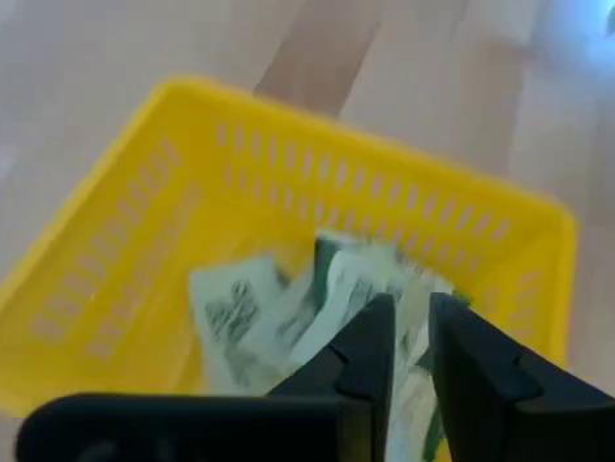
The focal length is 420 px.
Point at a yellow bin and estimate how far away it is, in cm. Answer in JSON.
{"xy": [227, 174], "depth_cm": 17.7}
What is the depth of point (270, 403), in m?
0.035
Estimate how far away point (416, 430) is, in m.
0.135
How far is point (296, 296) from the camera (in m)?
0.165
